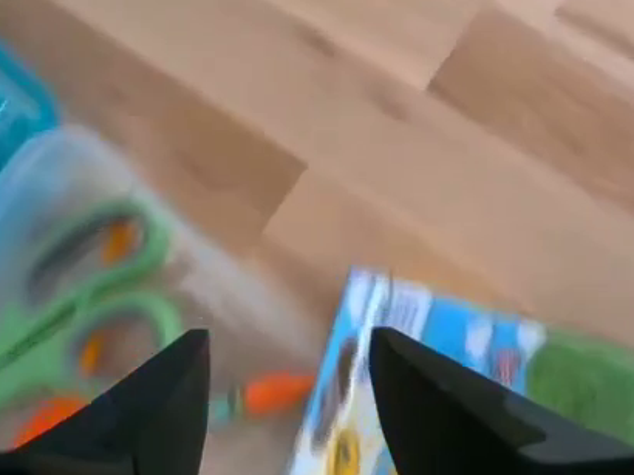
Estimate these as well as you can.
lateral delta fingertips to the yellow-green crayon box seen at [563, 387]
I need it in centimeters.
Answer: 8.9 centimeters to the right, more or less.
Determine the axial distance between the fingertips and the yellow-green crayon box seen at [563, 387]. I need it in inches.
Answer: The yellow-green crayon box seen at [563, 387] is 1.5 inches ahead.
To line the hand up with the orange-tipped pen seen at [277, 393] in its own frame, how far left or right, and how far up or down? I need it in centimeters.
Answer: To center the orange-tipped pen seen at [277, 393] on the tool axis, the gripper moves 0.1 centimeters to the left and 5.1 centimeters down.
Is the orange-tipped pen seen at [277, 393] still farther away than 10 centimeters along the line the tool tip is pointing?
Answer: nope
